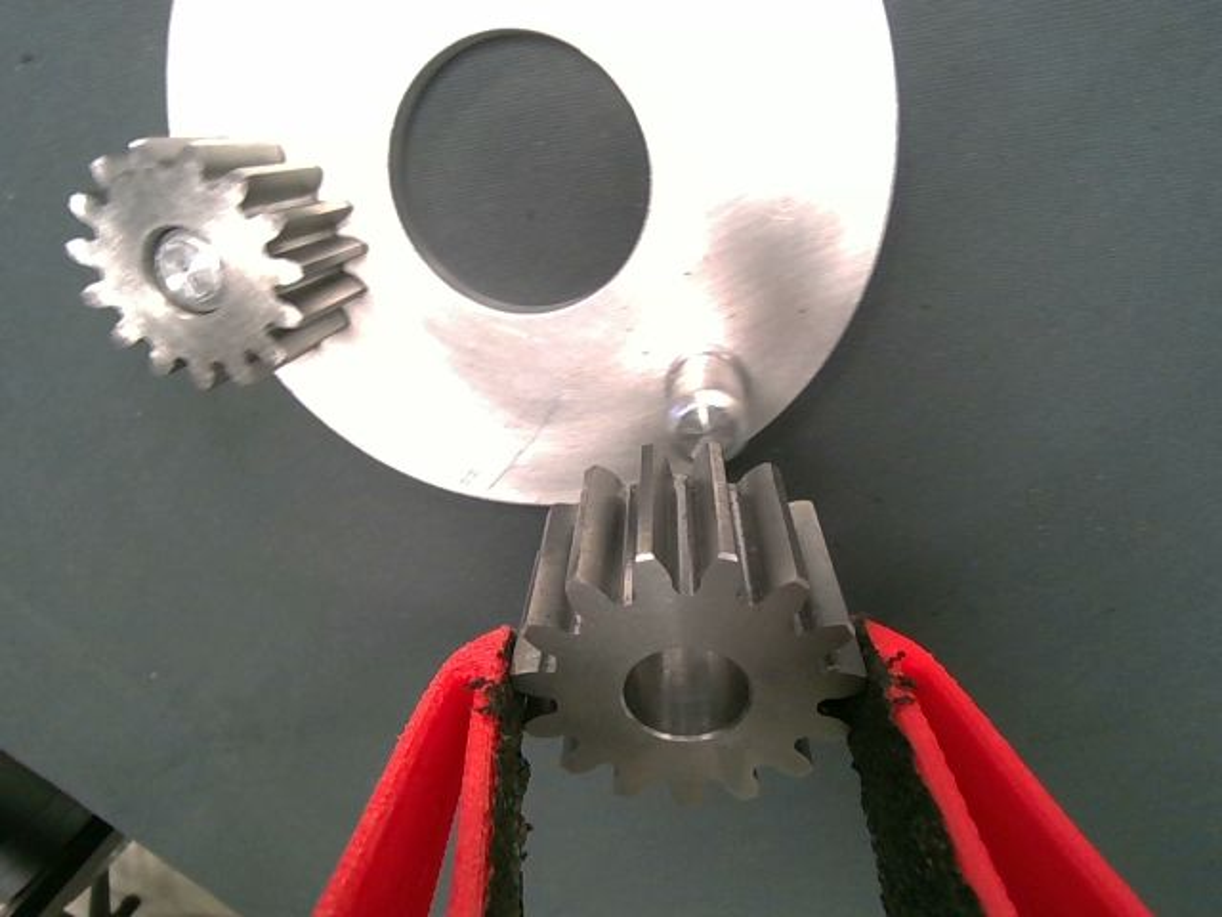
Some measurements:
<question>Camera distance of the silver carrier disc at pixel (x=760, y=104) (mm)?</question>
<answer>Somewhere near 127 millimetres.</answer>
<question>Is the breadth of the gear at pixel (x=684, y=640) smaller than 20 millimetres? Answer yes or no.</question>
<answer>No.</answer>
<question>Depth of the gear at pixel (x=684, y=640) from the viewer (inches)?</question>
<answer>Close to 3.3 inches.</answer>
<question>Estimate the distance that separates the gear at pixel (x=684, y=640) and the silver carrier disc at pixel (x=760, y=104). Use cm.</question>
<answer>~9.5 centimetres</answer>
